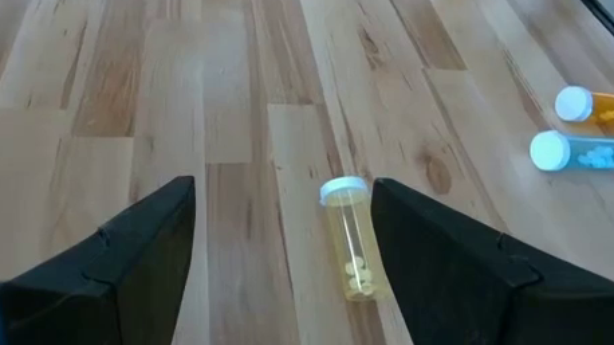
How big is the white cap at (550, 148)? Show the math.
Physical size ≈ 2.7 cm
Endpoints: (550, 130), (550, 171)
Apparent size = 171 - 130 = 41 px
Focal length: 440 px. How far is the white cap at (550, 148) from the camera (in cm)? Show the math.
Depth = focal length * physical size / apparent size = 440 * 2.7 / 41 = 29.0 cm
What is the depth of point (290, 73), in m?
0.325
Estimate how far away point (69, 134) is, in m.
0.266
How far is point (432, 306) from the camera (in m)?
0.080
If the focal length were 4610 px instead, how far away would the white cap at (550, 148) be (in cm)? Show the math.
Depth = focal length * physical size / apparent size = 4610 * 2.7 / 41 = 303.6 cm
